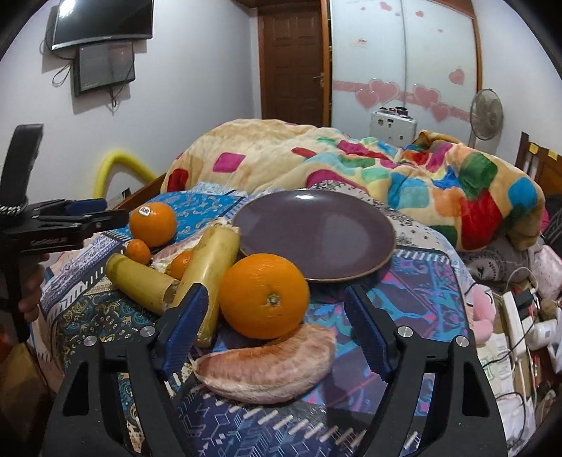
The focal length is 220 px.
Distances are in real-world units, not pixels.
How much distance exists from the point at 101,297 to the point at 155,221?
4.44 inches

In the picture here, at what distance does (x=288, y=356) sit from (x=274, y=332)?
2.0 cm

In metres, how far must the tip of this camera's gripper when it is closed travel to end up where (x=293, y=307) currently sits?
0.017

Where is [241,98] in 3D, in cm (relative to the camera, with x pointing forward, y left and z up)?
(218.5, 39.3, 157.4)

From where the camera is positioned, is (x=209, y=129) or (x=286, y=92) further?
(x=286, y=92)

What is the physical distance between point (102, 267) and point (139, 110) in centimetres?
135.1

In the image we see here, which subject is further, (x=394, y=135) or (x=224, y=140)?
(x=394, y=135)

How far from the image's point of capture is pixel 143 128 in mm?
1129

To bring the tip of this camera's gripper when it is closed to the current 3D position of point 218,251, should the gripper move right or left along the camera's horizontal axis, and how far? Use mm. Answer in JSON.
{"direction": "left", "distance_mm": 47}

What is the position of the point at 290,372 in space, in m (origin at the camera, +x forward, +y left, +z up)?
(0.109, -0.009, -0.082)

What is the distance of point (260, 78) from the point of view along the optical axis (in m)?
2.257

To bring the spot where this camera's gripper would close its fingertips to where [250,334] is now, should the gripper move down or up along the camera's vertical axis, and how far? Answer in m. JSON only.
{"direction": "down", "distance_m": 0.032}

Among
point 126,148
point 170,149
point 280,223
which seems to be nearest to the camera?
point 280,223

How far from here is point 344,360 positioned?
0.437ft

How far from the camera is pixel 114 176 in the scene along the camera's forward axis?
101.4 cm

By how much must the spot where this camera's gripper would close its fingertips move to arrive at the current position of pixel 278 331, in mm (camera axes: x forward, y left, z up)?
(5, -2, -29)

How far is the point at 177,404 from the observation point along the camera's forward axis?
0.330 feet

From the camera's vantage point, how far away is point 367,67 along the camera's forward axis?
137.7cm

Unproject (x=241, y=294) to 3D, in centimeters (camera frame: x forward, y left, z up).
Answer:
(13.5, 2.1, -3.9)

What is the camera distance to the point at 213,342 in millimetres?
149

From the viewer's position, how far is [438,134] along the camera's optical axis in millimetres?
731

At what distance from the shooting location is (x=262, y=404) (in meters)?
0.107

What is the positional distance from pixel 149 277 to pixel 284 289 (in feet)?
0.390

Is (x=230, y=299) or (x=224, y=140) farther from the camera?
(x=224, y=140)

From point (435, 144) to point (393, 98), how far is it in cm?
121.2

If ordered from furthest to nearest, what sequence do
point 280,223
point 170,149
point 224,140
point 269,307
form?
point 170,149 > point 224,140 > point 280,223 > point 269,307

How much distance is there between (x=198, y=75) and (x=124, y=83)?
0.824m
